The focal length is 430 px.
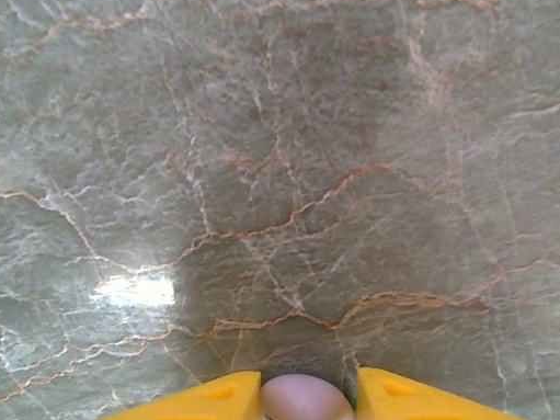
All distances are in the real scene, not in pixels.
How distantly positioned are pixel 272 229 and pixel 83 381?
5.5 centimetres

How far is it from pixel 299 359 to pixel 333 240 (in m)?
0.028

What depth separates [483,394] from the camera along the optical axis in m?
0.089

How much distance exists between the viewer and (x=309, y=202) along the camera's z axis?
7.8 cm

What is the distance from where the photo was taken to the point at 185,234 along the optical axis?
81 mm

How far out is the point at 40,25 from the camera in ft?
0.234

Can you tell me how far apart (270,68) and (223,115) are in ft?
0.036

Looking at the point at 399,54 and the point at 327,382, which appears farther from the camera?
the point at 327,382

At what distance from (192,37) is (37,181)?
0.125ft

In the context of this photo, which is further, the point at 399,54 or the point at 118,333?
the point at 118,333

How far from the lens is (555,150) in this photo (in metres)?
0.072

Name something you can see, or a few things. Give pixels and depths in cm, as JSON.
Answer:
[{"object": "pale earbud", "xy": [303, 405], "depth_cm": 8.3}, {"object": "table", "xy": [316, 152], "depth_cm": 7.5}]

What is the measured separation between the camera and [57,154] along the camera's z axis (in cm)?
7.8

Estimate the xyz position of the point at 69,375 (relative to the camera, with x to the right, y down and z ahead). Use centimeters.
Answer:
(-4.5, 3.6, 9.4)

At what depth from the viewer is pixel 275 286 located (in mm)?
84

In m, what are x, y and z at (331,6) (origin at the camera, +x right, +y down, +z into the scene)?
(0.008, -0.032, 0.067)

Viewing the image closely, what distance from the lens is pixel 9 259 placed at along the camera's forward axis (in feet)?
0.279
